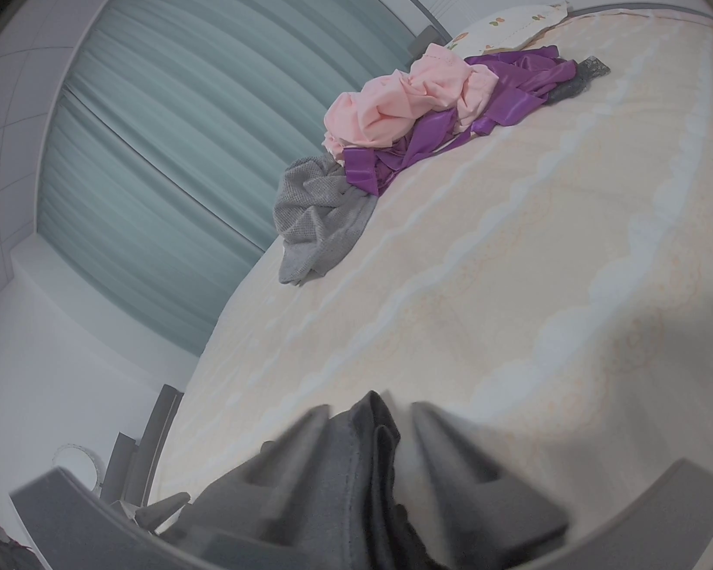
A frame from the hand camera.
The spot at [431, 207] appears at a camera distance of 17.5 centimeters.
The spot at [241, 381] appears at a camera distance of 27.3 centimeters.
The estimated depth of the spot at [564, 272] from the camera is 6.9 centimeters.
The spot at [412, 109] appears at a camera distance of 21.5 centimeters.
